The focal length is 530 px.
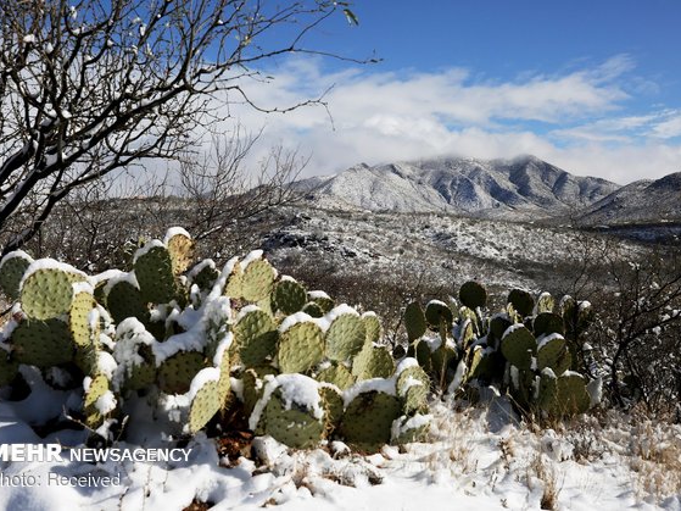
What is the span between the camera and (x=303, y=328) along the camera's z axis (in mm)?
3016

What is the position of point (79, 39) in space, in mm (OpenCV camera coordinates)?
(-1650, -1365, 3360)

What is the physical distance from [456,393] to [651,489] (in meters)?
1.72

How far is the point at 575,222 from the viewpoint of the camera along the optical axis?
24.2 ft

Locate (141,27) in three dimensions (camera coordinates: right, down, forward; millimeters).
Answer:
(-1321, -1516, 3531)

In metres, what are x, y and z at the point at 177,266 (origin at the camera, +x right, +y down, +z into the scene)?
(-1.06, 0.07, 3.44)

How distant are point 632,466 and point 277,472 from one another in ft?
7.62

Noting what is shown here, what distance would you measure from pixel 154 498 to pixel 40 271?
49.3 inches

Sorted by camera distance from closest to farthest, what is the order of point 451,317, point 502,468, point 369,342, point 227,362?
point 227,362, point 502,468, point 369,342, point 451,317

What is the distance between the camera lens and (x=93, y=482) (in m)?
2.32

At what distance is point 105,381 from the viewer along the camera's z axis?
103 inches

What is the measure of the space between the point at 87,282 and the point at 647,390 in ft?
18.8

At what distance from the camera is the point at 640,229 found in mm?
45313

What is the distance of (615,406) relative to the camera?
5133 mm

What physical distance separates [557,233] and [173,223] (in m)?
37.3

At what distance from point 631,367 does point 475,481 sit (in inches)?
137

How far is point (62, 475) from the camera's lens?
234 centimetres

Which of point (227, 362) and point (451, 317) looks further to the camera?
point (451, 317)

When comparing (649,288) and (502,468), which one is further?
(649,288)

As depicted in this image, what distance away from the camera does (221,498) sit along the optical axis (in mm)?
2420

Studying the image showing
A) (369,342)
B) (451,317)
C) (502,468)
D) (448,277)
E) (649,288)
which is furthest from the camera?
(448,277)

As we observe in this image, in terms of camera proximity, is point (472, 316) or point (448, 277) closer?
point (472, 316)

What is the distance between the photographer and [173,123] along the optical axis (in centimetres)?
440
